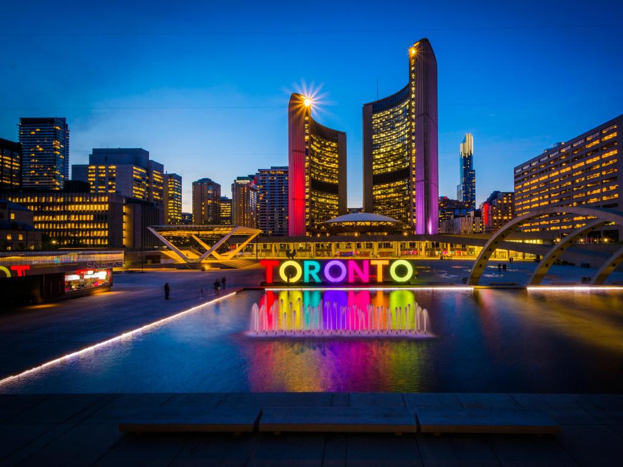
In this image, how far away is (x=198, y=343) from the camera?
12195mm

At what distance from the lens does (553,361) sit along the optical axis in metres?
9.95

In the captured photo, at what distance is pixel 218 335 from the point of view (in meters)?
13.4

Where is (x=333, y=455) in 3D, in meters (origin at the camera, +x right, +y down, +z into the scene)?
(0.36, 3.63, 5.12)

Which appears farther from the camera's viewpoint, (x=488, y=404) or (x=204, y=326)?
(x=204, y=326)

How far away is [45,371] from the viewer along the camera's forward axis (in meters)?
9.55

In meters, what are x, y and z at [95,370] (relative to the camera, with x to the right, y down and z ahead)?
(-6.62, 4.19, 9.62)

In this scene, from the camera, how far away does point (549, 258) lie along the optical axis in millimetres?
26516

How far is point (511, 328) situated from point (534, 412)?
9288mm

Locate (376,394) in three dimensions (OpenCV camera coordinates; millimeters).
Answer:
(1510, 3764, 7297)

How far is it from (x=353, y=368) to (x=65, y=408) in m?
7.25

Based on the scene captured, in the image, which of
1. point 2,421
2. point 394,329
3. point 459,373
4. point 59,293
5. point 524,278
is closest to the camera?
point 2,421

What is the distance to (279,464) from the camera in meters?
4.93

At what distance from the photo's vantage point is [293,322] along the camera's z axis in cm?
1552

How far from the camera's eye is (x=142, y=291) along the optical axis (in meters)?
26.2

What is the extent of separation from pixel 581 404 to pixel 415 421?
4.20 meters

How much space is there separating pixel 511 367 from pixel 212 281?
96.6ft

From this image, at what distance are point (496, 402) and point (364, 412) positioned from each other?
313 centimetres

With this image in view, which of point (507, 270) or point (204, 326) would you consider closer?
point (204, 326)

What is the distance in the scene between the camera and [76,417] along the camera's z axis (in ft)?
21.7

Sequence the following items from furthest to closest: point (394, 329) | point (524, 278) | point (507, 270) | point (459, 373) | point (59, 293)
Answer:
point (507, 270) > point (524, 278) > point (59, 293) > point (394, 329) > point (459, 373)

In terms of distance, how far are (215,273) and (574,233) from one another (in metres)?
39.0

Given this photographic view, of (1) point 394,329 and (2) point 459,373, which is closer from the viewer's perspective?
(2) point 459,373
